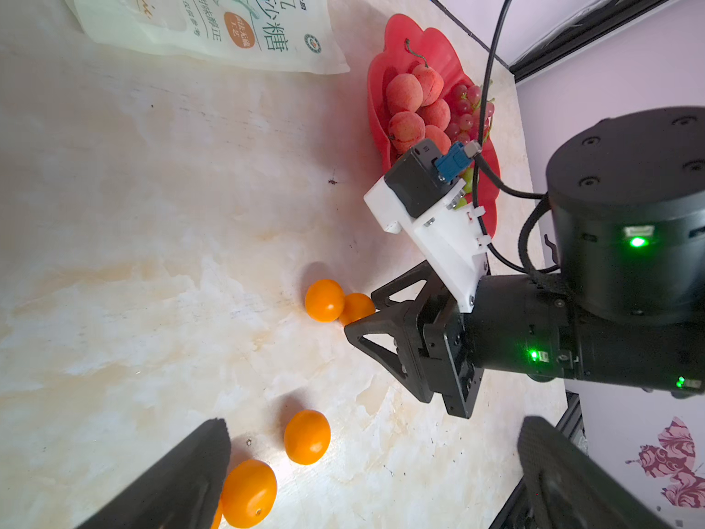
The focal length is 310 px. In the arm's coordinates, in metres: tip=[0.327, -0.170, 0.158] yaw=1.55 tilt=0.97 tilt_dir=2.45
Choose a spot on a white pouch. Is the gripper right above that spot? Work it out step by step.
White pouch: pixel (276, 35)
Where the gripper would land: (214, 388)
Error right in the picture: about 0.016 m
Error up in the picture: about 0.259 m
Picture right, in the arm's axes = (cos(yaw), sin(yaw)) = (cos(1.55), sin(1.55)) = (0.021, 1.000)
Picture up, in the arm's axes = (-sin(yaw), cos(yaw)) = (-1.000, 0.021)
Move = error right * picture right + error up * picture up = 0.016 * (0.021, 1.000) + 0.259 * (-1.000, 0.021) = (-0.259, 0.021) m
Goal = tip + move = (0.327, -0.170) + (-0.259, 0.021) = (0.068, -0.149) m
Distance to move = sqrt((-0.259)^2 + 0.021^2) = 0.260 m
Lined up (within 0.02 m)? 0.260 >= 0.02, so no
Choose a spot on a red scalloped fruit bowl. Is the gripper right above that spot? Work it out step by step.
Red scalloped fruit bowl: pixel (429, 42)
Where the gripper would land: (214, 388)
Error right in the picture: about 0.180 m
Error up in the picture: about 0.342 m
Picture right, in the arm's axes = (cos(yaw), sin(yaw)) = (cos(1.55), sin(1.55)) = (0.021, 1.000)
Picture up, in the arm's axes = (-sin(yaw), cos(yaw)) = (-1.000, 0.021)
Move = error right * picture right + error up * picture up = 0.180 * (0.021, 1.000) + 0.342 * (-1.000, 0.021) = (-0.338, 0.187) m
Goal = tip + move = (0.327, -0.170) + (-0.338, 0.187) = (-0.011, 0.017) m
Distance to move = sqrt((-0.338)^2 + 0.187^2) = 0.386 m
Lined up (within 0.02 m)? 0.386 >= 0.02, so no
